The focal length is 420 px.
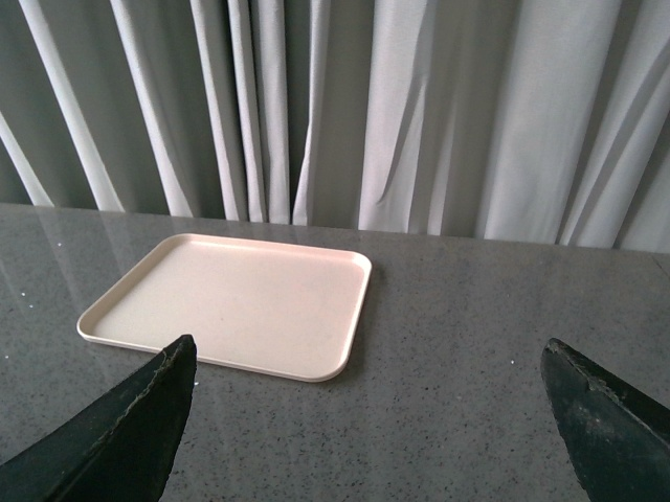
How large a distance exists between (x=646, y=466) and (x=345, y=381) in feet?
1.131

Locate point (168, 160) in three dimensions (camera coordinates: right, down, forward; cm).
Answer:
(-25.9, -14.8, 64.3)

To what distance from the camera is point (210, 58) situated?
1.769ft

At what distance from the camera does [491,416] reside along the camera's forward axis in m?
0.366

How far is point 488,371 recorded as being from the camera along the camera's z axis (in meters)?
0.410

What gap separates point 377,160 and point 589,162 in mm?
271

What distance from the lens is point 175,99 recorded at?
60.9 cm

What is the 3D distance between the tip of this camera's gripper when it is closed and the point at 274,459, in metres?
0.279

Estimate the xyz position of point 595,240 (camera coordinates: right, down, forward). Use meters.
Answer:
(0.372, -0.023, 0.593)

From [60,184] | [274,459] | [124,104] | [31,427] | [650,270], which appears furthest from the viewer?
[60,184]

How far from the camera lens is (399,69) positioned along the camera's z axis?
0.488 metres

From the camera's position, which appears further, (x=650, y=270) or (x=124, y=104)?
(x=124, y=104)

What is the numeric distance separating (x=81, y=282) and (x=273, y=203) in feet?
0.949

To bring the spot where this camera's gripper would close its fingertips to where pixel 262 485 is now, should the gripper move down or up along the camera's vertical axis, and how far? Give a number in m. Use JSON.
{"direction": "down", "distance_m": 0.153}

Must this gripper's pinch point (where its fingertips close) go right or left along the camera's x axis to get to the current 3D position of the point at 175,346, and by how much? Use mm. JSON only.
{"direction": "left", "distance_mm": 43}

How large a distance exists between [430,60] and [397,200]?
0.642 feet

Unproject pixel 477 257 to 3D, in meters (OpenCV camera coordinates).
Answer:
(0.202, 0.002, 0.590)

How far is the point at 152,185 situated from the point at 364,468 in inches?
23.20

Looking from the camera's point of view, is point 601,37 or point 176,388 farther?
point 601,37

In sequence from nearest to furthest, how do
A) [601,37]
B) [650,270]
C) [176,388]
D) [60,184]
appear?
[176,388] < [601,37] < [650,270] < [60,184]

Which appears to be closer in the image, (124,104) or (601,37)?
(601,37)

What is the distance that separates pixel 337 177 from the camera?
634 mm

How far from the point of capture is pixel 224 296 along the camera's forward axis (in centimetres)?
51.4

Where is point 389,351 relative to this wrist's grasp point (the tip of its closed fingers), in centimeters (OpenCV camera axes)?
(4.9, 7.7, 33.3)

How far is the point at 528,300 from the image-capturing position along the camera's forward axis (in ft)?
1.655

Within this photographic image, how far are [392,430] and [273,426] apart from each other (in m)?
0.102

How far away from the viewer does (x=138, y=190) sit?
723mm
